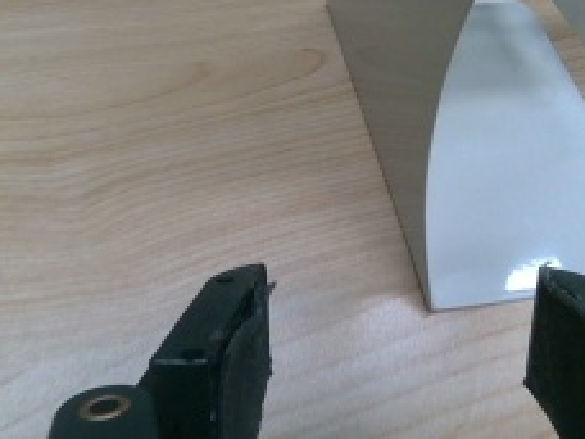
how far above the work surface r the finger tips 0.033 m
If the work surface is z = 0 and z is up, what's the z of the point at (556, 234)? 0.000 m
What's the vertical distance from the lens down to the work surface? 0.130 m
